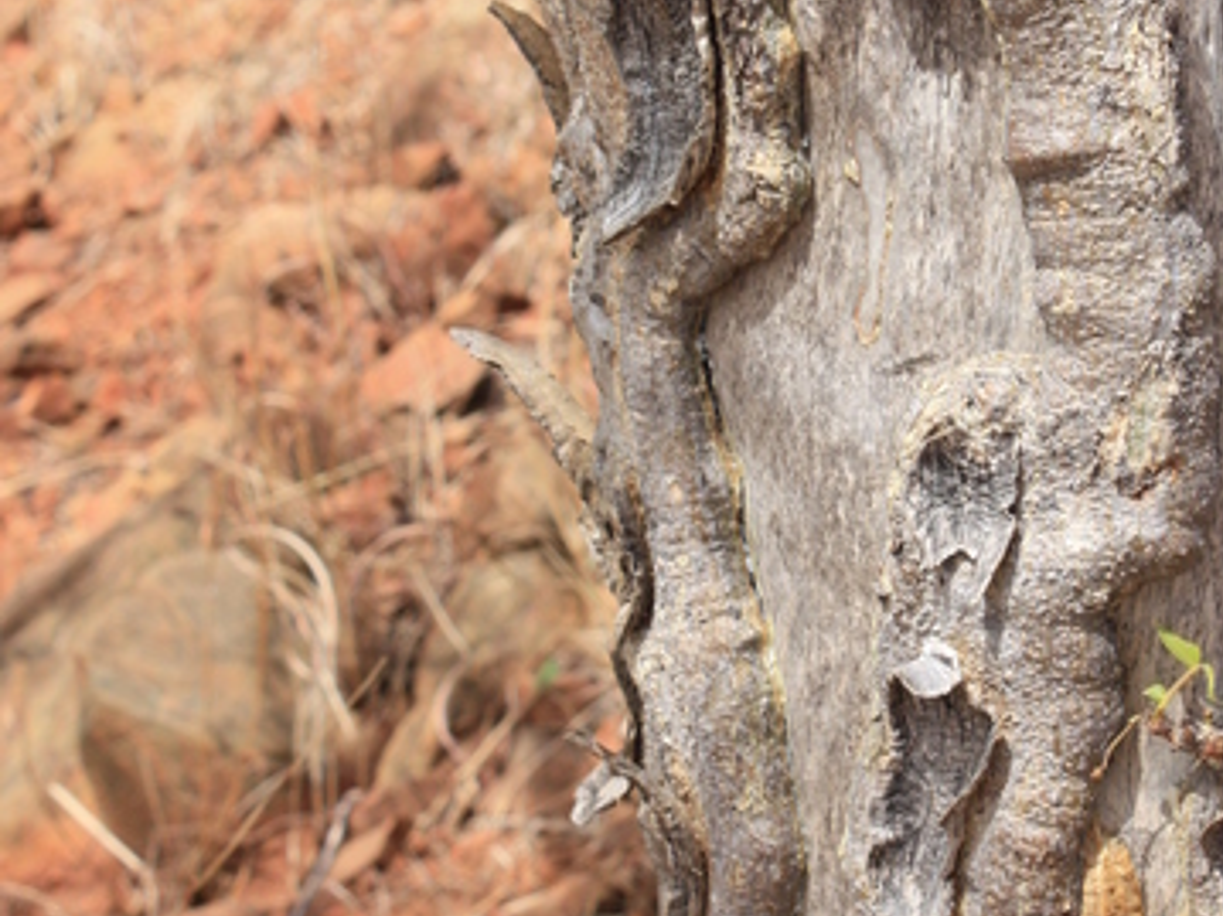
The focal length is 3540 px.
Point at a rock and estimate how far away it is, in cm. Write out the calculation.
Location: (185, 699)
Endpoints: (148, 856), (216, 549)
Apparent size = sqrt((216 - 148)^2 + (856 - 549)^2) = 314 px
True size: about 16.0 cm
Depth = focal length * true size / apparent size = 3540 * 16.0 / 314 = 180.4 cm
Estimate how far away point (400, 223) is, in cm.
208.0
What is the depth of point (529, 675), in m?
1.792
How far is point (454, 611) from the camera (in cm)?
184.4
